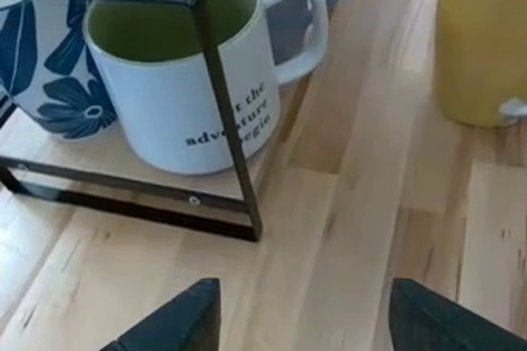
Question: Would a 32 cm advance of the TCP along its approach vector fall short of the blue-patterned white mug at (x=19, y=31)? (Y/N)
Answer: N.

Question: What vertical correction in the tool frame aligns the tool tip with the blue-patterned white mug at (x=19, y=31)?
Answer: The blue-patterned white mug at (x=19, y=31) is 5.8 cm up.

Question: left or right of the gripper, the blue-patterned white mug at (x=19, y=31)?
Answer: left

